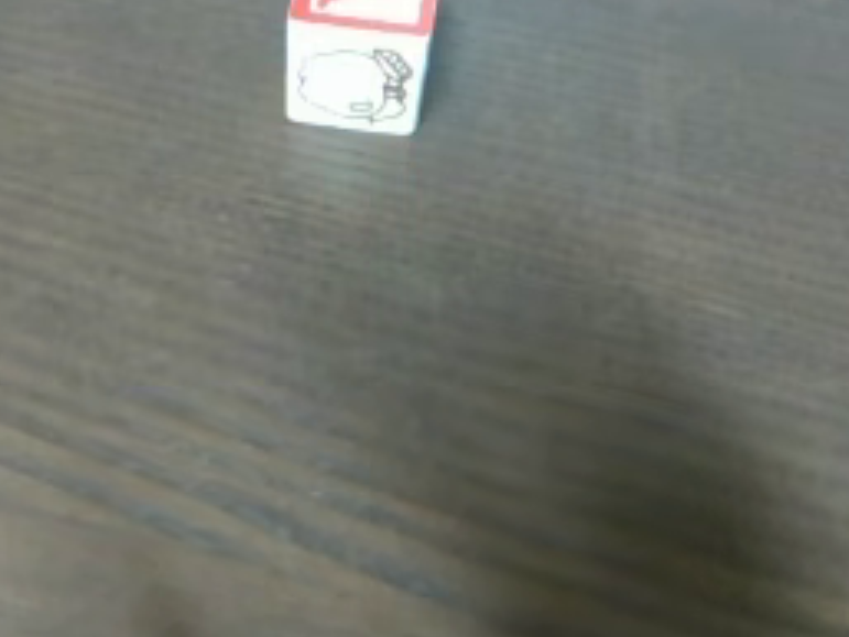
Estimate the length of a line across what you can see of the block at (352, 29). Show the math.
True size: about 3.0 cm
Opposite edges: (288, 20), (431, 42)
Size in the image = sqrt((431 - 288)^2 + (42 - 20)^2) = 145 px
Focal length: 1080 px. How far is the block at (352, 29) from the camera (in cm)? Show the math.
Distance = focal length * true size / size in the image = 1080 * 3.0 / 145 = 22.3 cm
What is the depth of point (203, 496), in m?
0.201
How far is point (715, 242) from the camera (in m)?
0.229
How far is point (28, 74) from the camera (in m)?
0.256
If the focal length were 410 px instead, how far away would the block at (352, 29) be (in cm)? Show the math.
Distance = focal length * true size / size in the image = 410 * 3.0 / 145 = 8.5 cm
